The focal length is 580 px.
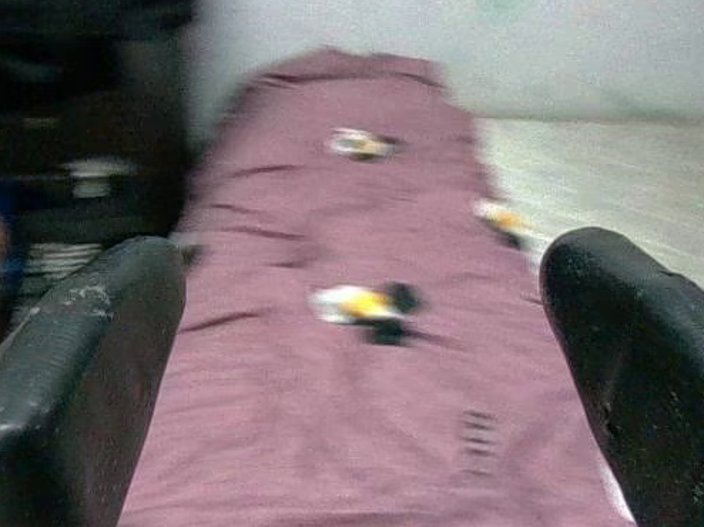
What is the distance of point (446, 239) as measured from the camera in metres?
0.82

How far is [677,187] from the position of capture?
104.6 centimetres

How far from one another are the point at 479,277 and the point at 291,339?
0.26 metres

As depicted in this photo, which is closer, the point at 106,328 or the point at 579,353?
the point at 106,328

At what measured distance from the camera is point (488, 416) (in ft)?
1.82

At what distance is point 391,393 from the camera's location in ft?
1.91

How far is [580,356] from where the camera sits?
91 millimetres

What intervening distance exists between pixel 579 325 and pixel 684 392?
0.03 m

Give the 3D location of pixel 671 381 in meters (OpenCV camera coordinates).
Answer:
(0.036, 0.013, 0.068)

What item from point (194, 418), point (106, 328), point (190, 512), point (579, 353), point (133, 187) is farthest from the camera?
point (133, 187)

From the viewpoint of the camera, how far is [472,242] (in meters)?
0.82

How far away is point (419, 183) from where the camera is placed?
949 millimetres

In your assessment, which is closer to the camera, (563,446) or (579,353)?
(579,353)

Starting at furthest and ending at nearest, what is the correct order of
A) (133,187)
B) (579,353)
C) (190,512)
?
1. (133,187)
2. (190,512)
3. (579,353)

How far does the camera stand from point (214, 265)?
764mm

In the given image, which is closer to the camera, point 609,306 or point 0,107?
point 609,306

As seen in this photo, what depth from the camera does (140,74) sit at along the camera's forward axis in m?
0.96

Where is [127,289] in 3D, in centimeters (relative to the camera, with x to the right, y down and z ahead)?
(-2.9, 0.3, 7.4)

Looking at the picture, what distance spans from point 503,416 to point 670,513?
1.666 feet

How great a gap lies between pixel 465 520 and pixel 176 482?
0.777ft

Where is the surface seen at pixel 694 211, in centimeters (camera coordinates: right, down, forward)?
(56.4, -8.7, 97.0)

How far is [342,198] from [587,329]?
2.693ft

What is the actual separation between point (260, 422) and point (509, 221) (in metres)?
0.49
